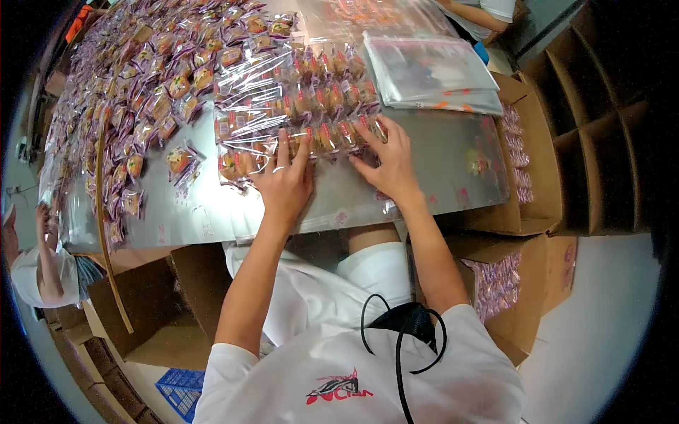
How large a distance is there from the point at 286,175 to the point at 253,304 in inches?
8.50

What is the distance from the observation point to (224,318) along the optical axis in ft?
0.93

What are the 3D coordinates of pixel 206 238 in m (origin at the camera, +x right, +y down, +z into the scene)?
(-0.289, 0.065, 0.427)

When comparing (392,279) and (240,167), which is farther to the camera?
(392,279)

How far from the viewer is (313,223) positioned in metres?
0.44

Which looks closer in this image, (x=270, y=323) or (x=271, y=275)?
(x=271, y=275)

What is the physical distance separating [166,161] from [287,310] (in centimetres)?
45.6

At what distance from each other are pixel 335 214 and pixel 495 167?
0.46m

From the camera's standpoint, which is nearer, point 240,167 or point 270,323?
point 240,167

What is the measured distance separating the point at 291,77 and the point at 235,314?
446mm

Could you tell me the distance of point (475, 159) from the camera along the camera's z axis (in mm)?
467

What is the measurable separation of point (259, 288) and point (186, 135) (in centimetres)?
40.8

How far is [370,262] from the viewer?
0.51 m

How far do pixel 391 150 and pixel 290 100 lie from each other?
214mm

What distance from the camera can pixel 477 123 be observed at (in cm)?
46.8

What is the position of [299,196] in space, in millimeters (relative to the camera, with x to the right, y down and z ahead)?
(-62, -24, 373)

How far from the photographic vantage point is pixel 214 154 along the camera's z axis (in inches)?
16.44

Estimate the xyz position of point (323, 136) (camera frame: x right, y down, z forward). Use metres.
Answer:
(-0.022, -0.136, 0.386)

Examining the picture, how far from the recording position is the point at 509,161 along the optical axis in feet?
1.56

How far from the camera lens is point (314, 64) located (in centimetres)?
38.6

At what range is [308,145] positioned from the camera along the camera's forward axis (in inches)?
14.64
